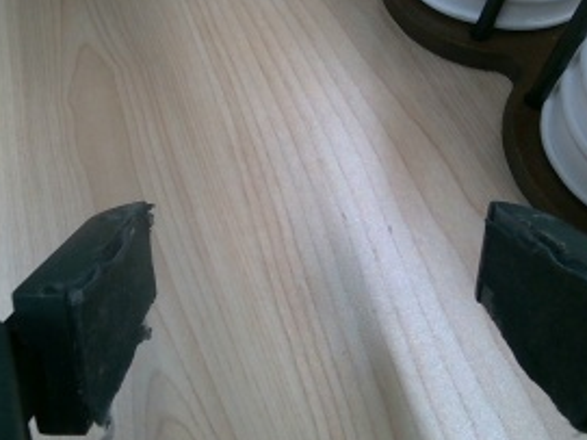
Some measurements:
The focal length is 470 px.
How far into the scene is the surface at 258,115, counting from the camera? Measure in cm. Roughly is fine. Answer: 20
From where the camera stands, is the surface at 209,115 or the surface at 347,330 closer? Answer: surface at 347,330
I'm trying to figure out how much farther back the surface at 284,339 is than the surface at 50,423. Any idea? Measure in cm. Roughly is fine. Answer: 9
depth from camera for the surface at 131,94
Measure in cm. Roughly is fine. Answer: 21
